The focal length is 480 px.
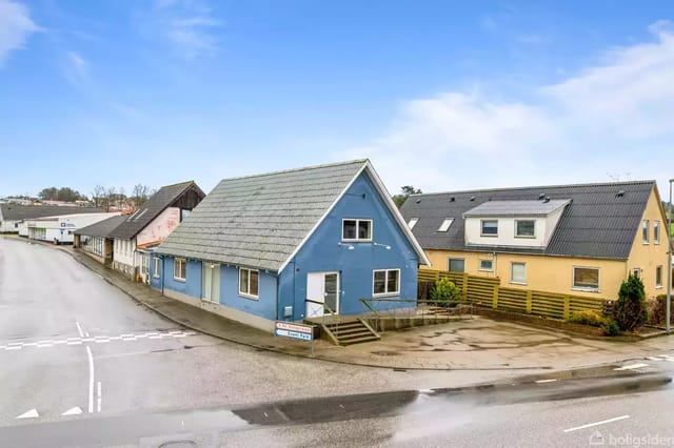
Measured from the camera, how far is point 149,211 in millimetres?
43062

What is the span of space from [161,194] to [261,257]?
2922 centimetres

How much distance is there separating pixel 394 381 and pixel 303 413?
395 centimetres

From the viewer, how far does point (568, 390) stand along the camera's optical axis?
1396 centimetres

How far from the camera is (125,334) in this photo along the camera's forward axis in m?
20.2

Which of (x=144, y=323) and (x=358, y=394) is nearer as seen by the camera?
(x=358, y=394)

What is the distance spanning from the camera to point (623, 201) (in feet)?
93.1

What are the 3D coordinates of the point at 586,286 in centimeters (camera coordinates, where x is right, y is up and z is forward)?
(1400, -352, 2677)

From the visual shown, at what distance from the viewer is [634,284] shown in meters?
23.3

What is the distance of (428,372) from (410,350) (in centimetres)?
282

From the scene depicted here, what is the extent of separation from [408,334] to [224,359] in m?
8.71

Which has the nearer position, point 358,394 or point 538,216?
point 358,394

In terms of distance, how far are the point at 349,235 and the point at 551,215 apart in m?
14.0

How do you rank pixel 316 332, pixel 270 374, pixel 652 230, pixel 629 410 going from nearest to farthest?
pixel 629 410 < pixel 270 374 < pixel 316 332 < pixel 652 230

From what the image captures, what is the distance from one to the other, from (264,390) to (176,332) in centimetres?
889

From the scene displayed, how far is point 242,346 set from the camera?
60.6 feet

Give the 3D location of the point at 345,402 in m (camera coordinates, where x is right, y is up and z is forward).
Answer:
(0.24, -4.69, 12.52)

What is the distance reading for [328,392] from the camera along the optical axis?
13.3 m

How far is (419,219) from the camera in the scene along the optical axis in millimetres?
38531

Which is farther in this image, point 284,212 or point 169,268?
point 169,268

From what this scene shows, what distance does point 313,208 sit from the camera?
22141 millimetres

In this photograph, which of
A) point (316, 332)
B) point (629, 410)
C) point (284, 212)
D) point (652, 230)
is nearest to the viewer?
point (629, 410)

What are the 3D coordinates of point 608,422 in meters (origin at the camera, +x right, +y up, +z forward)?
(6.41, -4.69, 11.25)
